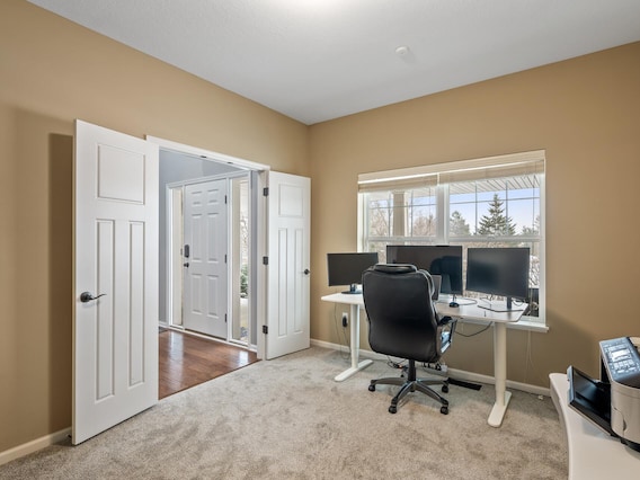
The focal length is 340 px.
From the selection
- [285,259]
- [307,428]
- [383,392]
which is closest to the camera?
[307,428]

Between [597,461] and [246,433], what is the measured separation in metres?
1.95

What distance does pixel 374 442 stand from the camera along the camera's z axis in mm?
2178

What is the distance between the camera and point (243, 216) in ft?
16.5

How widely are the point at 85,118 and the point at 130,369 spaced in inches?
70.1

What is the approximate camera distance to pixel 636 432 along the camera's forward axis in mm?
990

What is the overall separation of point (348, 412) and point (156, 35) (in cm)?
308

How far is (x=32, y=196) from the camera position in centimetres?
213

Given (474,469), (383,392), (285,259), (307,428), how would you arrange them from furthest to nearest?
(285,259), (383,392), (307,428), (474,469)

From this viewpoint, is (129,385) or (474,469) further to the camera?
(129,385)

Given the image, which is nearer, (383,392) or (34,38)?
(34,38)

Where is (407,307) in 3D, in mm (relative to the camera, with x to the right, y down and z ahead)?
(629, 483, 2443)

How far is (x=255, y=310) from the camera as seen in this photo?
3.97m

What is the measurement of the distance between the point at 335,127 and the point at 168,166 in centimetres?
273

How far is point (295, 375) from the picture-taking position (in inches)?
127

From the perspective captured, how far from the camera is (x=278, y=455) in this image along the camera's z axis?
205cm

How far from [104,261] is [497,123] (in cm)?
333

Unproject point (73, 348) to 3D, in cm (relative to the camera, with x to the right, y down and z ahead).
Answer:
(-154, 68, 214)

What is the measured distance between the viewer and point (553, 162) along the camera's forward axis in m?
2.75

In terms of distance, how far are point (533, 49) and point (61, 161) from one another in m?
3.45

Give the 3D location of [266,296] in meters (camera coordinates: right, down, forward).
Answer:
(-0.58, 0.62, 3.68)

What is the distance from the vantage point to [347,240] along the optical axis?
395cm

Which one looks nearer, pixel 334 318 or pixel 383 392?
pixel 383 392
